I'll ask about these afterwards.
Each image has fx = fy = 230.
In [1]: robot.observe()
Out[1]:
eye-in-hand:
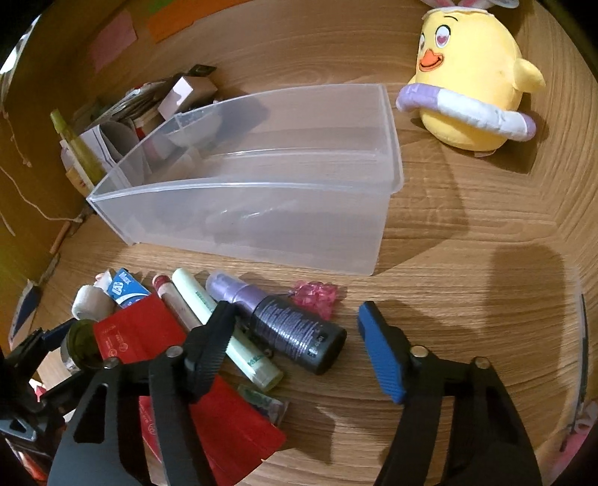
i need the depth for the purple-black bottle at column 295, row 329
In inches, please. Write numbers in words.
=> Four inches.
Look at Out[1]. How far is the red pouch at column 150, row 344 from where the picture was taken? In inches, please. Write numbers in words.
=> Four inches.
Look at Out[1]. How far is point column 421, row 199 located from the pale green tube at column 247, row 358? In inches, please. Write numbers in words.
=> Seven inches.
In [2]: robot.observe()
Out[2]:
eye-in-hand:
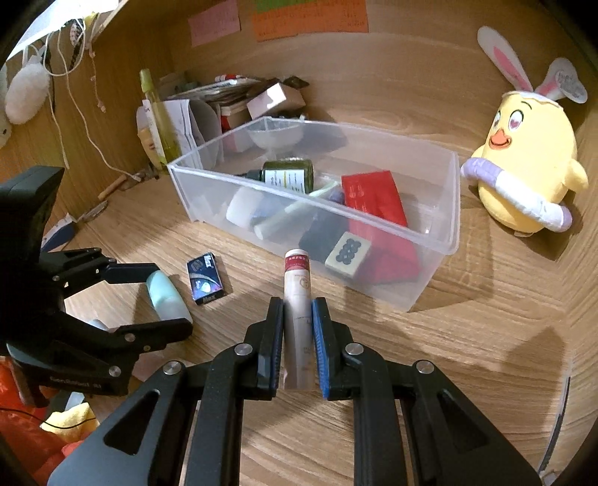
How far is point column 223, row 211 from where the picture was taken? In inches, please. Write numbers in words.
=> Eight inches.
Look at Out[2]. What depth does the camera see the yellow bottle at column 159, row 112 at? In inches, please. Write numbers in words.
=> Twelve inches.
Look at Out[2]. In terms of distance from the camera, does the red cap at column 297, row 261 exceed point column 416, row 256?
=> Yes.
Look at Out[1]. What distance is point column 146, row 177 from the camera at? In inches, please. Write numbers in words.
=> Eight inches.
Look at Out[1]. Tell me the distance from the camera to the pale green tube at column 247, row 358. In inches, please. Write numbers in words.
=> Four inches.
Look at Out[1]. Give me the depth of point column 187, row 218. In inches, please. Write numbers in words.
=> Five inches.
